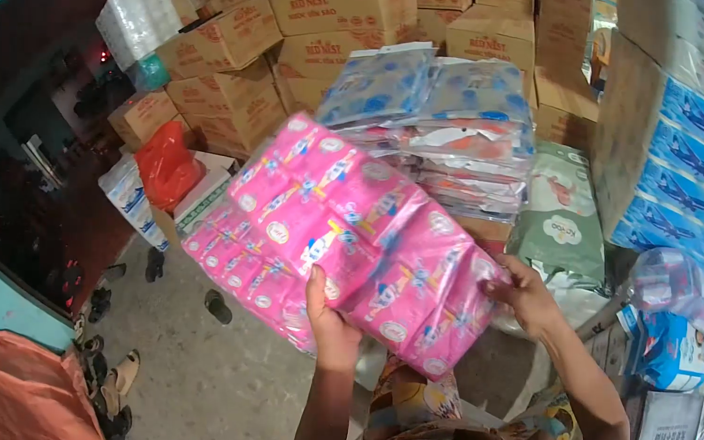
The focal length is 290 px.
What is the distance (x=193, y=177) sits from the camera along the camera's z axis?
1133 millimetres

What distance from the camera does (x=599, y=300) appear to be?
55.4 centimetres

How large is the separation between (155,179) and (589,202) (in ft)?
5.364

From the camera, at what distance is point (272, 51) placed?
1.098m

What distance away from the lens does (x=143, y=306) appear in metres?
1.381

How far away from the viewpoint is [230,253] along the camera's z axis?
0.579 metres

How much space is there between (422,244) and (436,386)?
0.335 metres

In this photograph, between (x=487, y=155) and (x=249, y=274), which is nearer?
(x=487, y=155)

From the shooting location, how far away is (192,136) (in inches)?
59.17

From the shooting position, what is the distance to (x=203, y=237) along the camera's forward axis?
0.619 metres

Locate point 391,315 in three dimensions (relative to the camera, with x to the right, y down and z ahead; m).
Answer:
(0.047, 0.111, 0.323)

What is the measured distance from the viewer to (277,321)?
1.633 ft

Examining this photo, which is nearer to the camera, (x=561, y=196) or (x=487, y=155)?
(x=487, y=155)

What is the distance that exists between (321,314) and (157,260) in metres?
1.699

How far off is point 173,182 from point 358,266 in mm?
1107

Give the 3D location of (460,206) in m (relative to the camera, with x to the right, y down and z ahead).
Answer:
(0.238, -0.032, 0.607)

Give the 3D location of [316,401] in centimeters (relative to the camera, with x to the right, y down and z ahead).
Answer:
(-4.5, 24.0, 32.7)

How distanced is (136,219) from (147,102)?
69.5 centimetres

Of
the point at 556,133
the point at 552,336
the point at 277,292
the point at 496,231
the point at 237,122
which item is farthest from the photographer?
the point at 237,122

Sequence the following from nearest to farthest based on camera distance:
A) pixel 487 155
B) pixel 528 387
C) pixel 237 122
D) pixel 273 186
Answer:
pixel 273 186, pixel 487 155, pixel 528 387, pixel 237 122

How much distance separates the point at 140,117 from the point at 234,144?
0.595 meters

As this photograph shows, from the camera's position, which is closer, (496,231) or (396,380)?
(396,380)

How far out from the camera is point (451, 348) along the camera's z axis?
1.079 ft
